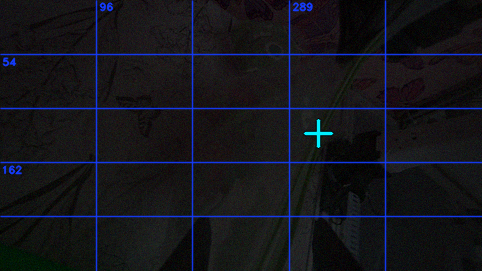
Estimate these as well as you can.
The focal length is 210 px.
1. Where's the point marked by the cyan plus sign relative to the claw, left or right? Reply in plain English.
With respect to the fingers, the point marked by the cyan plus sign is located on the right.
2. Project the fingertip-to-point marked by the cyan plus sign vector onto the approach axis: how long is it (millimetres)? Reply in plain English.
The forward offset of the point marked by the cyan plus sign from the gripper's fingertips along the gripper's pointing direction is 34 millimetres.
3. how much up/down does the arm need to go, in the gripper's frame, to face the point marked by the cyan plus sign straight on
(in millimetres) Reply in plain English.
Aligning the fingers with the point marked by the cyan plus sign, as seen in the wrist camera, takes a vertical move of 25 millimetres up.
